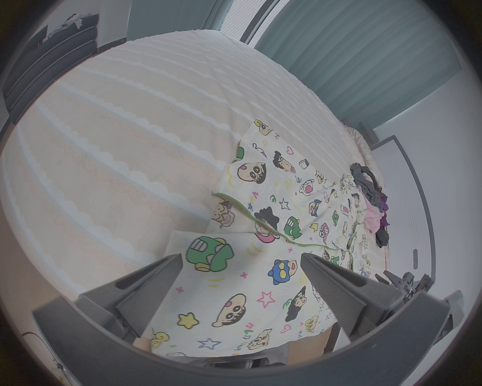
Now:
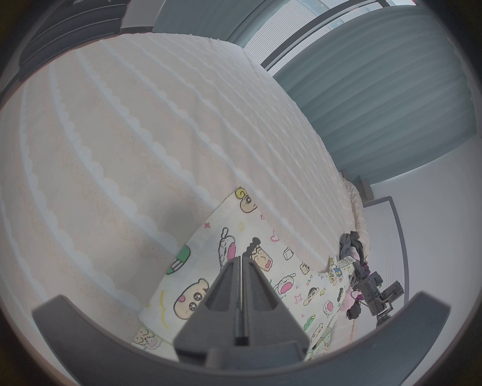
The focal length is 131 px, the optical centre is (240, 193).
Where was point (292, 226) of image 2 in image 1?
[300, 139]
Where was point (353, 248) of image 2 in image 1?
[364, 173]
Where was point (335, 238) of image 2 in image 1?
[344, 163]
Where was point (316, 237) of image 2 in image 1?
[324, 154]
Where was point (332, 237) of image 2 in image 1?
[341, 161]
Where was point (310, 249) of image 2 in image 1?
[321, 159]
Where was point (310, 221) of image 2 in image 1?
[315, 141]
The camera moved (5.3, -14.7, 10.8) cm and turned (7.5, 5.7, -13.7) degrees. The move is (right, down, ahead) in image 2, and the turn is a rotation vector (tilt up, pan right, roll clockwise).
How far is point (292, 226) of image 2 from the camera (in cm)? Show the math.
Same point in image 1: (300, 139)
Lens distortion: too large to triangulate
Depth by eye ≈ 28.1 cm
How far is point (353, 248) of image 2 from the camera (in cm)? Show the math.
Same point in image 1: (364, 173)
Lens distortion: too large to triangulate
Depth by eye ≈ 48.7 cm
